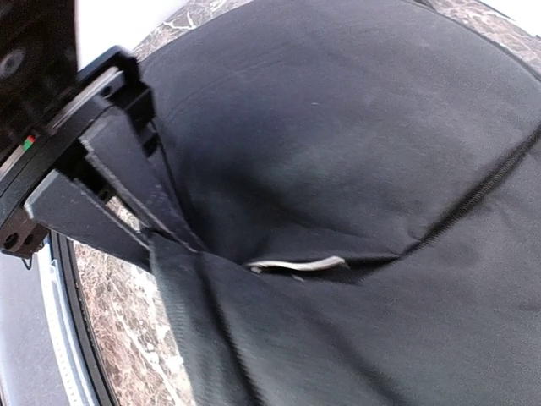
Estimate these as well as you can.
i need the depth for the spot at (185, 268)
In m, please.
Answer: about 0.091 m
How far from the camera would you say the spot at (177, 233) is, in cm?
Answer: about 10.6 cm
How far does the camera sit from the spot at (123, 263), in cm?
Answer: about 34.2 cm
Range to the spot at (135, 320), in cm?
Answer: about 30.5 cm
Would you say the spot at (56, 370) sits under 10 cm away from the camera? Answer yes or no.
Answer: no
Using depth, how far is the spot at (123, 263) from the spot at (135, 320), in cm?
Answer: about 7.7 cm
